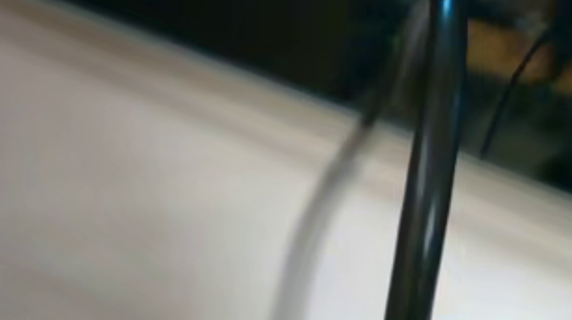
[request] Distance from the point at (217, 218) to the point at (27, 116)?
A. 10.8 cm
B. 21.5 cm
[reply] B
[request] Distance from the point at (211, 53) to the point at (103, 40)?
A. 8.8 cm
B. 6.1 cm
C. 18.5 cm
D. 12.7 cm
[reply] A
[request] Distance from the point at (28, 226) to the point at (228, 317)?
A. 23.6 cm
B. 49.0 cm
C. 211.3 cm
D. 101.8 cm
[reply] A
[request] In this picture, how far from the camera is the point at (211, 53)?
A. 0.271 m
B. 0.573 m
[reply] B
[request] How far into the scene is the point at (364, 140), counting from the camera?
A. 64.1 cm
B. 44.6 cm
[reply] B
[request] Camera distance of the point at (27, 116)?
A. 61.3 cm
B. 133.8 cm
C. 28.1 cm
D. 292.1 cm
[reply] A
